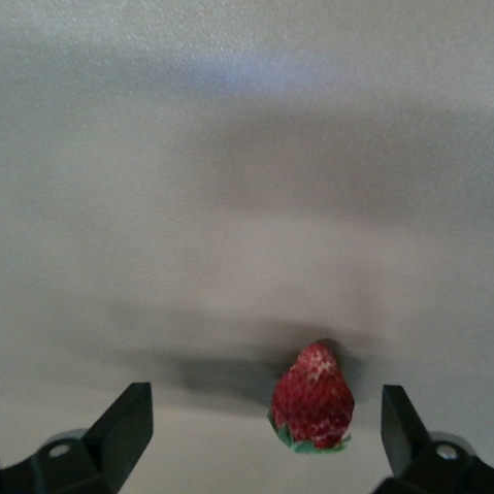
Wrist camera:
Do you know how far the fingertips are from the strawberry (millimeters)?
Distance from the claw tips to the strawberry is estimated at 34 mm.
